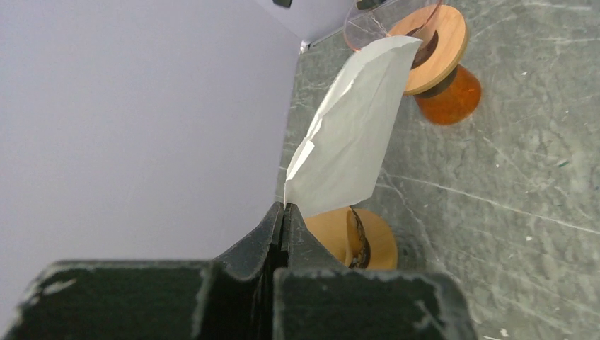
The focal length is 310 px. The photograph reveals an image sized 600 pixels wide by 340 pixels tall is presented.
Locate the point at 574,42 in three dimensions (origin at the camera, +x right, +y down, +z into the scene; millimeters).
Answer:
(350, -165, 385)

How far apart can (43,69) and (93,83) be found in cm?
6.3

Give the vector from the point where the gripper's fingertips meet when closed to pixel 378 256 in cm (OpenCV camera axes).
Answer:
(10.1, 8.4, 21.6)

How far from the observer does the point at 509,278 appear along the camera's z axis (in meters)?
0.36

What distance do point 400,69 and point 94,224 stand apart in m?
0.50

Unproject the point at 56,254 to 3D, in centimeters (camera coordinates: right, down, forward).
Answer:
(-34.9, 11.9, 43.4)

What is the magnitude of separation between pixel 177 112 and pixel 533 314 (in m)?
0.61

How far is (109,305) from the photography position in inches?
1.23

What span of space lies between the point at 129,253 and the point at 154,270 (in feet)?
1.80

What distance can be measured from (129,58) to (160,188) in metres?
0.24

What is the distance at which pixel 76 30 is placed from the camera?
19.06 inches

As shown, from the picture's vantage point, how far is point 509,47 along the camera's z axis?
441mm

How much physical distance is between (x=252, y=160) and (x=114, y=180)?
28.1cm

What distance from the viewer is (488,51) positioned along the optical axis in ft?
1.51

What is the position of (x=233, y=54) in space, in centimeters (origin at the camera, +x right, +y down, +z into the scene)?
(-14.8, -26.7, 69.2)

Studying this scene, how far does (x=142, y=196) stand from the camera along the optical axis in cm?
52.2

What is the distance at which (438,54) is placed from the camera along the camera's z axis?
354 millimetres

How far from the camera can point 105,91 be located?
502mm

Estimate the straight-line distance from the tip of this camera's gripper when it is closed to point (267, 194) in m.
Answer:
0.57

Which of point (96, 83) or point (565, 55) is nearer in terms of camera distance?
point (565, 55)

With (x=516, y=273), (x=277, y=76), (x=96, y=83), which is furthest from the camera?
(x=277, y=76)

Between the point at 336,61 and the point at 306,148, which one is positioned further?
the point at 336,61

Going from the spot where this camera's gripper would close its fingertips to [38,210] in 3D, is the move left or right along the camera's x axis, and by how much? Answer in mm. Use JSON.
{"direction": "left", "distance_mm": 361}

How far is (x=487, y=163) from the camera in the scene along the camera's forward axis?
0.41 meters

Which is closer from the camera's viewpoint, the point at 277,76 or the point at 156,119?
the point at 156,119

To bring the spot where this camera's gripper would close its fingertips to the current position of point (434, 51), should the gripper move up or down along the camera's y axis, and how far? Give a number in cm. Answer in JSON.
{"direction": "up", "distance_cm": 16.0}

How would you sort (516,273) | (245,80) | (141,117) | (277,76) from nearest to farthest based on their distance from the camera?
(516,273), (141,117), (245,80), (277,76)
